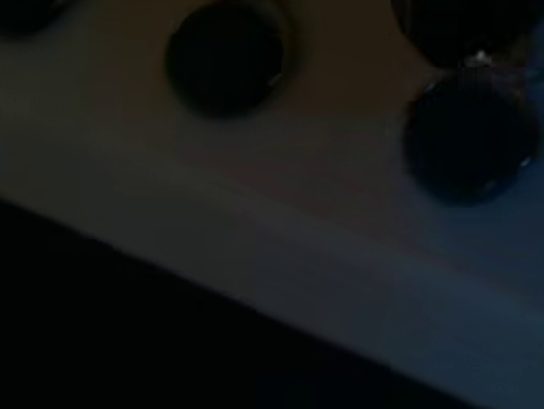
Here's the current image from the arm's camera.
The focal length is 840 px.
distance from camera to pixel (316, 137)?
Roughly 6.0in.

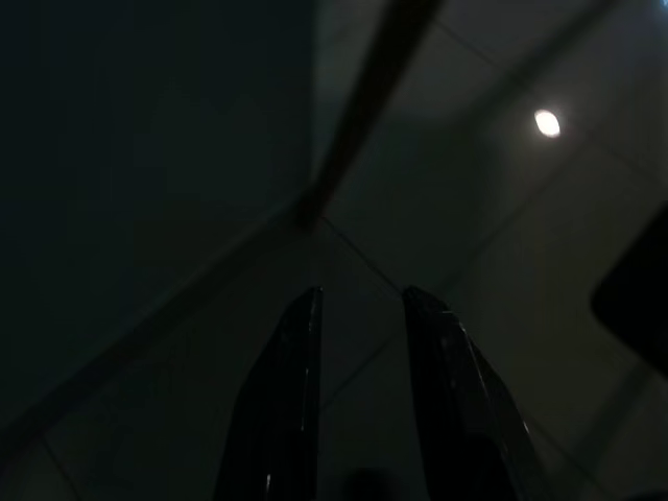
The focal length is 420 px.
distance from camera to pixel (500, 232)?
Roughly 33.0in.

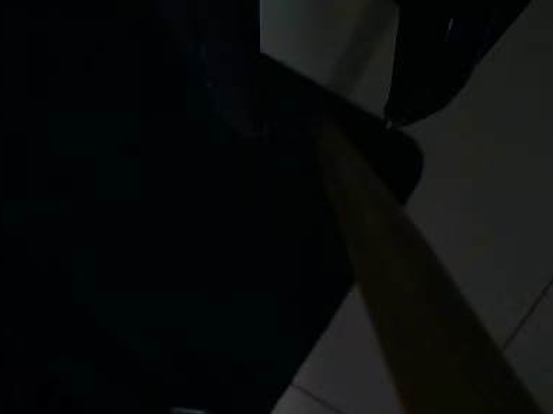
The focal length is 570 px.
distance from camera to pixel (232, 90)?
Roughly 3.0in.

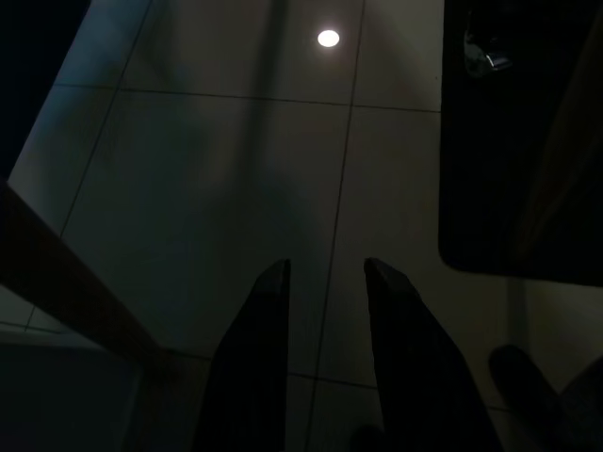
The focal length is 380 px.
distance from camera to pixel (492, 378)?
Roughly 25.9in.

